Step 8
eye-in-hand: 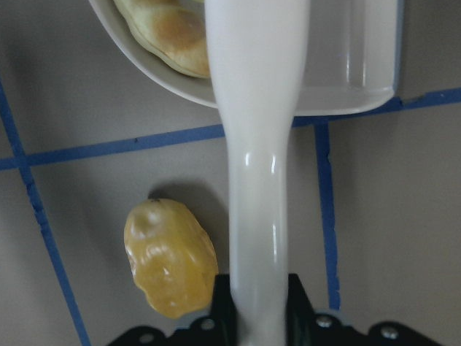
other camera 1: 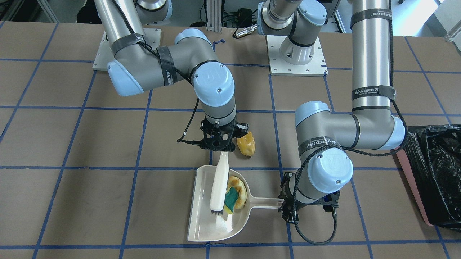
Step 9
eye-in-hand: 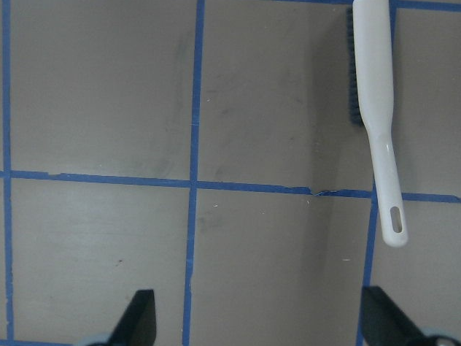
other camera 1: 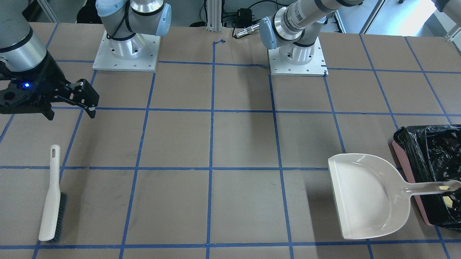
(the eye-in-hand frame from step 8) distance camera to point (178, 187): 270 mm
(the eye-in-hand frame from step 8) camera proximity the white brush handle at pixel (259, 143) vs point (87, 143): the white brush handle at pixel (259, 143)
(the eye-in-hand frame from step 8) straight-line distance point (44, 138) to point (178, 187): 114 mm
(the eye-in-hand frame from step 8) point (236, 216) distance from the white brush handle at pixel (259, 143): 28 mm
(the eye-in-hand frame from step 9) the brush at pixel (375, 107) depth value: 372 mm
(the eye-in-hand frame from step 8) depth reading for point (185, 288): 238 mm
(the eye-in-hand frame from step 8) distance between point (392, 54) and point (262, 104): 153 mm
